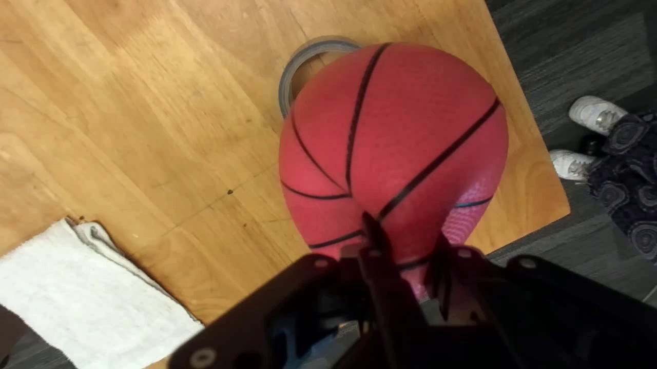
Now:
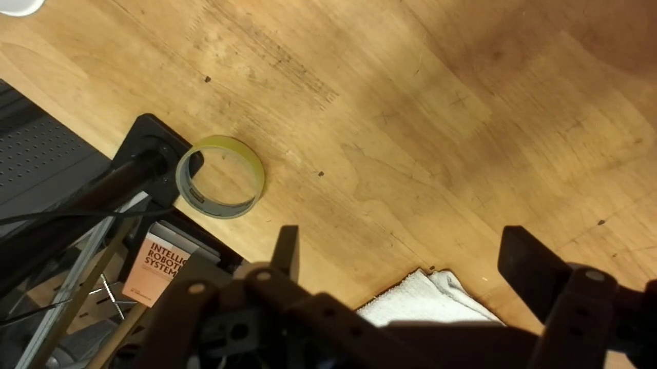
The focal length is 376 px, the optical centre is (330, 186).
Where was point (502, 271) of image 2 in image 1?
on the gripper
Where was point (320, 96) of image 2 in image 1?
out of view
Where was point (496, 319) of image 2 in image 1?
[146, 277]
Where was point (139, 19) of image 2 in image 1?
out of view
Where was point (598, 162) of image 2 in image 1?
[219, 133]
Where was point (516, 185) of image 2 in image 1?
[151, 142]
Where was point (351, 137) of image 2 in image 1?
out of view
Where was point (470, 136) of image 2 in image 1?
[101, 84]
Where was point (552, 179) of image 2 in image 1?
[182, 142]
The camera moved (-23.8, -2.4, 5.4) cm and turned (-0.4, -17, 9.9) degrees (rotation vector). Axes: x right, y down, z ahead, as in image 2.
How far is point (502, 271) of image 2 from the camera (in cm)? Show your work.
Same point in image 1: it moves with the camera, so can't triangulate
Estimated depth: about 15.8 cm
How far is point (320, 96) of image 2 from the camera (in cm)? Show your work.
Same point in image 1: out of view, so can't triangulate
Estimated depth: about 34.1 cm
